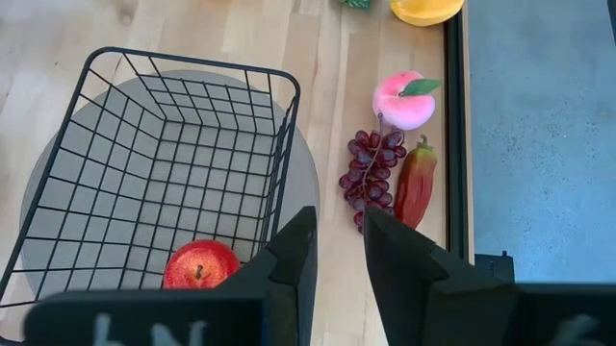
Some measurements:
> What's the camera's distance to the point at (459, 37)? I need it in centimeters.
46.6 cm.
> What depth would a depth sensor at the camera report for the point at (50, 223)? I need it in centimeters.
39.1 cm.
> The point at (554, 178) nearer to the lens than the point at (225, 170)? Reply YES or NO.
NO.
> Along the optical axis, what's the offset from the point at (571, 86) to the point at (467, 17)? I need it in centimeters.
-91.5 cm.
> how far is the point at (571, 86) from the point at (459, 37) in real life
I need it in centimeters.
135.0 cm.
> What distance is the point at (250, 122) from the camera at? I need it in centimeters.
43.8 cm.
